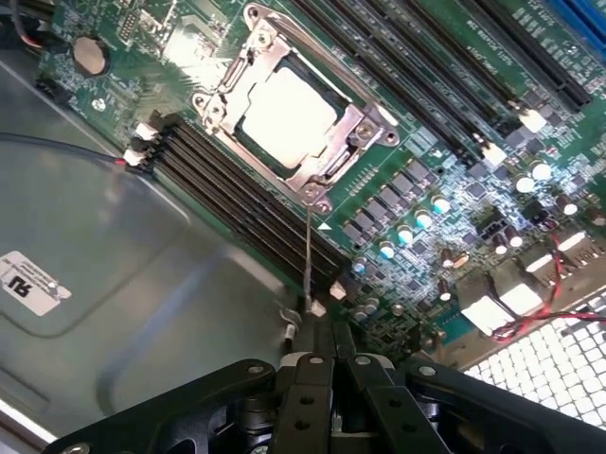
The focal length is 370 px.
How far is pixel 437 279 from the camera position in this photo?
23.3 cm

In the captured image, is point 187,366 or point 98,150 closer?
point 187,366

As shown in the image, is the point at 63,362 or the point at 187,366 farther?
the point at 187,366

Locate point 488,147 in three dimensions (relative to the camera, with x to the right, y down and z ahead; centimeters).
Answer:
(9.0, -4.1, 18.0)

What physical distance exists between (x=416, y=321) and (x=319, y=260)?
78 millimetres

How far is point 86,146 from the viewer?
232 mm

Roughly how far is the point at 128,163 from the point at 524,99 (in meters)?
0.222

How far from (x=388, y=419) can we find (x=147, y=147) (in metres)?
0.204

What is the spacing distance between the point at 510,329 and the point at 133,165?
0.238 m

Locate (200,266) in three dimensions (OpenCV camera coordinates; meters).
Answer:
(-0.063, 0.021, 0.228)

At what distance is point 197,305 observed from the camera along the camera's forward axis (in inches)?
8.20

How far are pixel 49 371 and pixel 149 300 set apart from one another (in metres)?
0.055

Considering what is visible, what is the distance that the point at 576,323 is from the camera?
172mm

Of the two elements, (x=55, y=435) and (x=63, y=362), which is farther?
(x=63, y=362)

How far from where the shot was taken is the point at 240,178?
0.230 meters

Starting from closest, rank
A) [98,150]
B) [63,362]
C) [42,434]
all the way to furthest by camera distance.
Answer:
[42,434] → [63,362] → [98,150]

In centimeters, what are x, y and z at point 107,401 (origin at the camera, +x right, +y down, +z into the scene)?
(-7.7, 6.8, 14.6)

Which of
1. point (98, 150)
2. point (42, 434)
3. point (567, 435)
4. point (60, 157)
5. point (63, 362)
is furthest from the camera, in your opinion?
point (98, 150)

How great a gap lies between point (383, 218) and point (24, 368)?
182mm

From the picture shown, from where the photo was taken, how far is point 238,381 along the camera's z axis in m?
0.097

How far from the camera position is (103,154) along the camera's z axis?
231 mm

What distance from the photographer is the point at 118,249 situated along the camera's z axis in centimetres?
19.7

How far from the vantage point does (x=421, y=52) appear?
0.178m
